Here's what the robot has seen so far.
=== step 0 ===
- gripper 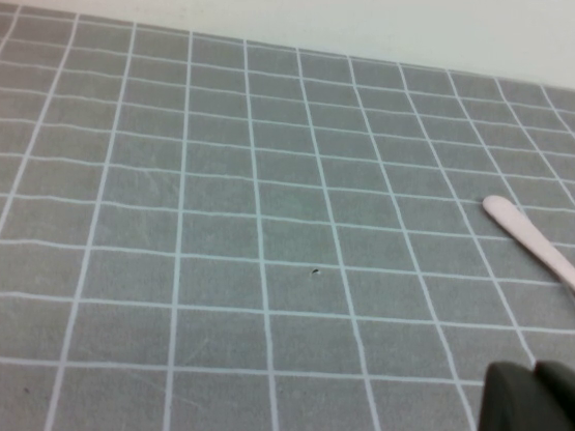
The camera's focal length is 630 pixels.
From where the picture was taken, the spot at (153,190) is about 38.8cm away.
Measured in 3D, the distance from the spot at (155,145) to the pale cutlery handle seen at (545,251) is 26.6cm.
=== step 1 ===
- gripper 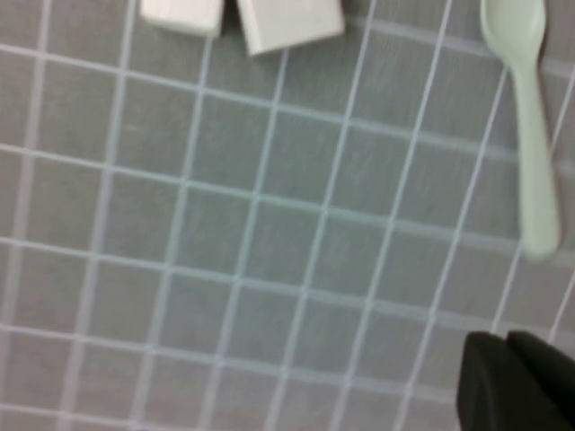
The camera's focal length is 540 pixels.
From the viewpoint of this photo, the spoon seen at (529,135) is 30.0cm away.
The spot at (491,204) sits 31.2cm from the camera.
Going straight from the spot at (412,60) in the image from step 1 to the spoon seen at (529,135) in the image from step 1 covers 7.8cm.
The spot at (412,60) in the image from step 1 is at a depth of 28.7cm.
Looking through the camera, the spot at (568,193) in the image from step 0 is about 48.2cm away.
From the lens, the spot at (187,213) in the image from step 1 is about 29.6cm away.
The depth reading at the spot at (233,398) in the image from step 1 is 32.7cm.
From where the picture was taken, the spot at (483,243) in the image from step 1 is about 31.7cm away.
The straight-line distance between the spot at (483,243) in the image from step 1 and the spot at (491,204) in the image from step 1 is 2.2cm.
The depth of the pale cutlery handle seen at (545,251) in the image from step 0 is 41.4cm.
